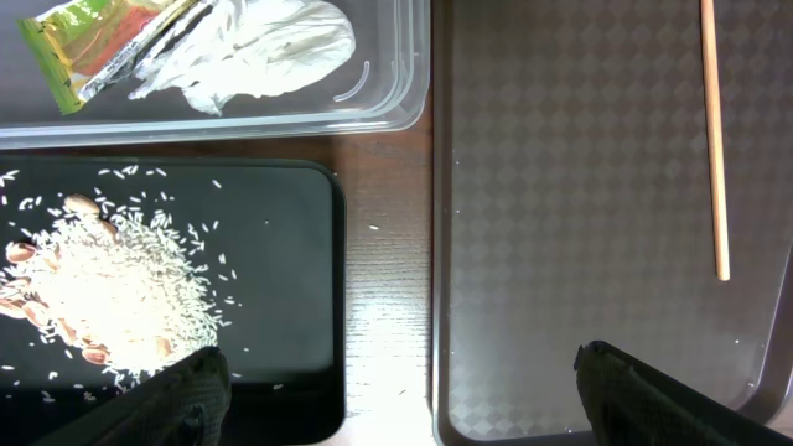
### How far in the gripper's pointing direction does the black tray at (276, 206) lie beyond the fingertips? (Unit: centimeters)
16.8

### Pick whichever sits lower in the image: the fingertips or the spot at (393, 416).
the spot at (393, 416)

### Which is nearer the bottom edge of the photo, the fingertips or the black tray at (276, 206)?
the fingertips

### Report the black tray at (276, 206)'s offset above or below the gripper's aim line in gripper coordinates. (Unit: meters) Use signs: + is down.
0.032

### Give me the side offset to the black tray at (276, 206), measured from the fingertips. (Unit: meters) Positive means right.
-0.079

